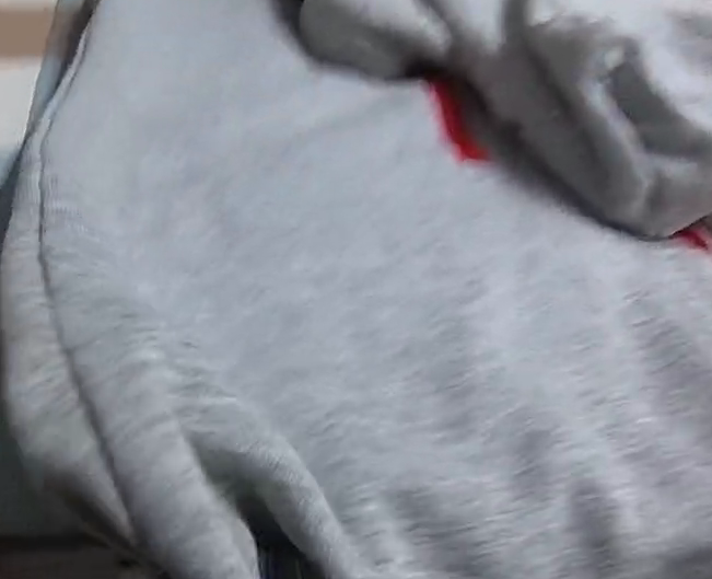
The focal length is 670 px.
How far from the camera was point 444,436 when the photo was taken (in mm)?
141

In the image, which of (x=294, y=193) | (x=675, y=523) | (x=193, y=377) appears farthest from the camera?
(x=294, y=193)

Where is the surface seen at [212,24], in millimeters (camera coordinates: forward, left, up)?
(246, 52, 105)

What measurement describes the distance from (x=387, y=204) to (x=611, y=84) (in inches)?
3.72

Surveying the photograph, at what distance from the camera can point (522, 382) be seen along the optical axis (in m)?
0.159

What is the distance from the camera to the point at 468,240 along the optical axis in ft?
0.640

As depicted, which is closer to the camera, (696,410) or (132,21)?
(696,410)

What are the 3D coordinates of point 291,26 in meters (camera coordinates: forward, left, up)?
(0.262, 0.023, 0.108)

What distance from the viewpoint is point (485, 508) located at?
12.9 centimetres

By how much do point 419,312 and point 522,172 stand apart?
95 mm

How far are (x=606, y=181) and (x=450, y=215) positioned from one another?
65mm

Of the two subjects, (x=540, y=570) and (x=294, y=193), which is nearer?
(x=540, y=570)

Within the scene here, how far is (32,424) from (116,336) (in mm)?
20

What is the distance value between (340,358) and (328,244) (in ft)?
0.124

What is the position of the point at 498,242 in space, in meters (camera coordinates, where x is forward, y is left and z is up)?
(0.199, -0.043, 0.015)

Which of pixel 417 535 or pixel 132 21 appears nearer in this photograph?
pixel 417 535

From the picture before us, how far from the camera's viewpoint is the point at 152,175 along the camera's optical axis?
0.176m

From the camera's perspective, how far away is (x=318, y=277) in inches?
6.50

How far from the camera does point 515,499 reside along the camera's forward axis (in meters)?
0.134

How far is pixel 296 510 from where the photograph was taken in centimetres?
9.9

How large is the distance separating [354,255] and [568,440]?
71 mm

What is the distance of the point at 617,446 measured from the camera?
0.151 metres

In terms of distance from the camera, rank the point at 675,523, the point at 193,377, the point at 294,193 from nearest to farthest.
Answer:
1. the point at 193,377
2. the point at 675,523
3. the point at 294,193
